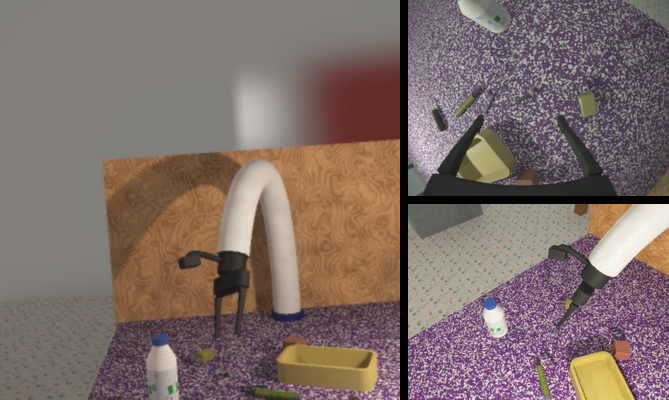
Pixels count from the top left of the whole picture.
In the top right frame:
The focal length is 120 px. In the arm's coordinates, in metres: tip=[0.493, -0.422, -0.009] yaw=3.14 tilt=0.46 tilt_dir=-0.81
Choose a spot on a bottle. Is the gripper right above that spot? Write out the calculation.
Bottle: pixel (480, 7)
Spot straight below the gripper: (534, 107)
Gap right in the image ≈ -0.059 m
Gap up in the image ≈ 0.158 m
Image right, in the arm's axes = (cos(yaw), sin(yaw)) = (cos(3.14), sin(3.14)) = (-1.000, 0.002)
Image up, in the arm's axes = (-sin(yaw), cos(yaw)) = (-0.002, -1.000)
Move = gap right * image right + gap up * image up = -0.059 * (-1.000, 0.002) + 0.158 * (-0.002, -1.000) = (0.059, -0.158) m
New position = tip + move = (0.493, -0.422) + (0.059, -0.158) = (0.552, -0.580) m
Distance to move = sqrt(0.059^2 + (-0.158)^2) = 0.169 m
Lined up (within 0.02 m)? 0.169 >= 0.02, so no
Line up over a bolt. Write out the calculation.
Bolt: pixel (526, 95)
Spot straight below the gripper: (534, 107)
Gap right in the image ≈ -0.014 m
Gap up in the image ≈ 0.022 m
Image right, in the arm's axes = (cos(yaw), sin(yaw)) = (cos(3.14), sin(3.14)) = (-1.000, 0.002)
Image up, in the arm's axes = (-sin(yaw), cos(yaw)) = (-0.002, -1.000)
Move = gap right * image right + gap up * image up = -0.014 * (-1.000, 0.002) + 0.022 * (-0.002, -1.000) = (0.014, -0.022) m
New position = tip + move = (0.493, -0.422) + (0.014, -0.022) = (0.507, -0.444) m
Distance to move = sqrt(0.014^2 + (-0.022)^2) = 0.026 m
Lined up before moving (within 0.02 m)? 0.026 >= 0.02, so no
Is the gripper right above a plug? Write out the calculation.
Plug: pixel (587, 103)
Spot straight below the gripper: (534, 107)
Gap right in the image ≈ 0.092 m
Gap up in the image ≈ 0.013 m
Image right, in the arm's axes = (cos(yaw), sin(yaw)) = (cos(3.14), sin(3.14)) = (-1.000, 0.002)
Image up, in the arm's axes = (-sin(yaw), cos(yaw)) = (-0.002, -1.000)
Move = gap right * image right + gap up * image up = 0.092 * (-1.000, 0.002) + 0.013 * (-0.002, -1.000) = (-0.092, -0.013) m
New position = tip + move = (0.493, -0.422) + (-0.092, -0.013) = (0.401, -0.435) m
Distance to move = sqrt((-0.092)^2 + (-0.013)^2) = 0.093 m
Lined up (within 0.02 m)? 0.093 >= 0.02, so no
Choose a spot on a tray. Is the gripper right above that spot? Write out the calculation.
Tray: pixel (484, 160)
Spot straight below the gripper: (534, 107)
Gap right in the image ≈ -0.123 m
Gap up in the image ≈ -0.154 m
Image right, in the arm's axes = (cos(yaw), sin(yaw)) = (cos(3.14), sin(3.14)) = (-1.000, 0.002)
Image up, in the arm's axes = (-sin(yaw), cos(yaw)) = (-0.002, -1.000)
Move = gap right * image right + gap up * image up = -0.123 * (-1.000, 0.002) + (-0.154) * (-0.002, -1.000) = (0.123, 0.154) m
New position = tip + move = (0.493, -0.422) + (0.123, 0.154) = (0.616, -0.268) m
Distance to move = sqrt(0.123^2 + 0.154^2) = 0.197 m
Lined up (within 0.02 m)? 0.197 >= 0.02, so no
